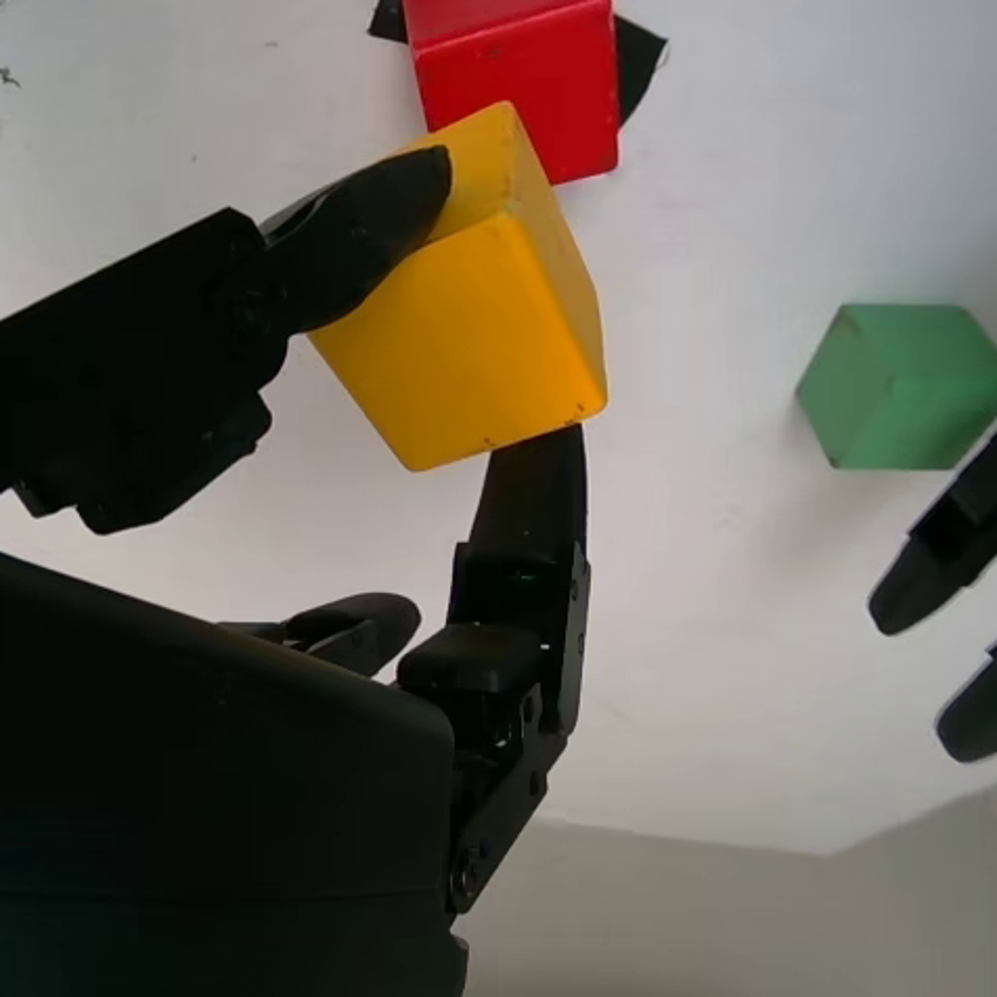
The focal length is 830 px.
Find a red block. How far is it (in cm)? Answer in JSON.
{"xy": [535, 53], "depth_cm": 19.9}
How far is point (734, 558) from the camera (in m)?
0.44
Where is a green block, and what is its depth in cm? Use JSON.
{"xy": [901, 388], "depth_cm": 28.7}
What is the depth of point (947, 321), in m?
0.31
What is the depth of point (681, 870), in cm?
88.9
